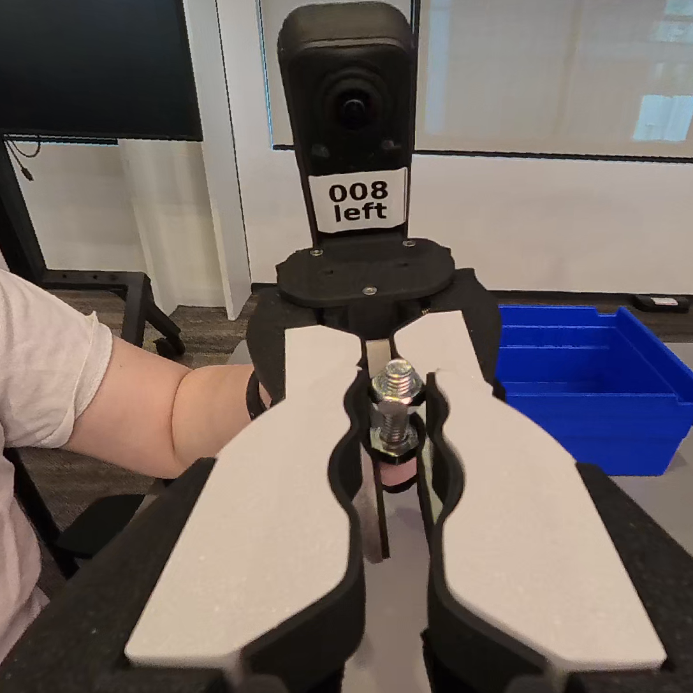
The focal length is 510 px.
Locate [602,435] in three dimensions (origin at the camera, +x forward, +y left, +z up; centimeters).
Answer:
(44.9, -24.3, -8.5)

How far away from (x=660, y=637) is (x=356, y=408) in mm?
76

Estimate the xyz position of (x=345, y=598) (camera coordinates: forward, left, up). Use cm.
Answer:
(6.6, 0.0, -3.5)

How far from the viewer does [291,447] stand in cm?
9.7

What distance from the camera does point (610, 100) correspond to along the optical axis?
2644 millimetres

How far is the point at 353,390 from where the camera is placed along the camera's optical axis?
115 millimetres

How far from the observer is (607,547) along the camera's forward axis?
0.070 metres

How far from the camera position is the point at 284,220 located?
2941 millimetres

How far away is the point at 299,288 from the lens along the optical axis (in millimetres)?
207

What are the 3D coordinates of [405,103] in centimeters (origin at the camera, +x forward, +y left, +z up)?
(18.9, -2.3, 8.2)

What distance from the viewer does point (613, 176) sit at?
2.706 meters

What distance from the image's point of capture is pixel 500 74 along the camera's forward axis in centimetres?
265.9

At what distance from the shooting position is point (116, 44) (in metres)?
1.490
